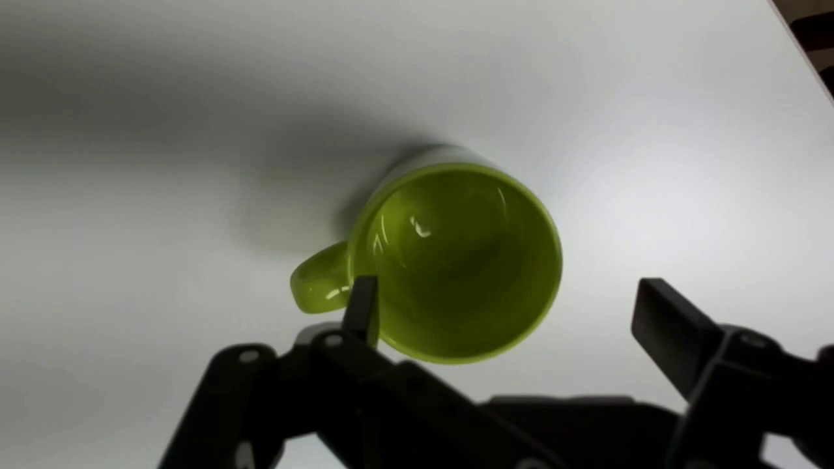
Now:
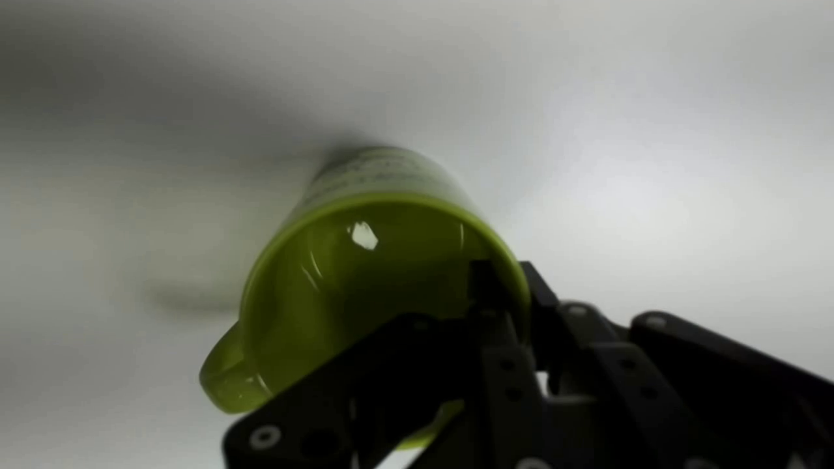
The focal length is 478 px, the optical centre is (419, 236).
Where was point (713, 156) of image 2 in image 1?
[693, 176]
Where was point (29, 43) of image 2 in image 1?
[157, 84]
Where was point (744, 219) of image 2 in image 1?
[724, 231]
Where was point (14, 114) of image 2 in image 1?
[141, 135]
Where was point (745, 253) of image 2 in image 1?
[727, 261]
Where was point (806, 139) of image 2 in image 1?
[777, 164]
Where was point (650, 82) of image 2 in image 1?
[635, 114]
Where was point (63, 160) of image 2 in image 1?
[172, 170]
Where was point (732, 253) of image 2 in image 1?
[715, 261]
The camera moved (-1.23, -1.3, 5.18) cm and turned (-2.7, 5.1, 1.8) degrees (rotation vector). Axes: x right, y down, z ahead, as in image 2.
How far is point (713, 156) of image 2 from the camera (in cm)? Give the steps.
In image 1: (693, 176)
Lens distortion: small
With the camera's turn undone = (693, 176) rotated by (2.7, -5.1, -1.8) degrees = (639, 149)
Disparity in x = 639 − 713 = -74 px
Pixels from centre = 639 − 419 = 220 px
Depth = (focal length × move right − pixels from centre × move ahead) / disparity = (478 × (-1.23) − 220 × 5.18) / (-74) = (-587.94 − 1139.6) / (-74) = -1727.54 / (-74) = 23.3 cm
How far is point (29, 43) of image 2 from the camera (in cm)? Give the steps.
In image 1: (157, 84)
Lens distortion: small
With the camera's turn undone = (157, 84) rotated by (2.7, -5.1, -1.8) degrees = (88, 59)
Disparity in x = 88 − 29 = 59 px
Pixels from centre = 88 − 419 = -331 px
Depth = (focal length × move right − pixels from centre × move ahead) / disparity = (478 × (-1.23) − (-331) × 5.18) / 59 = (-587.94 − (-1714.58)) / 59 = 1126.64 / 59 = 19.1 cm
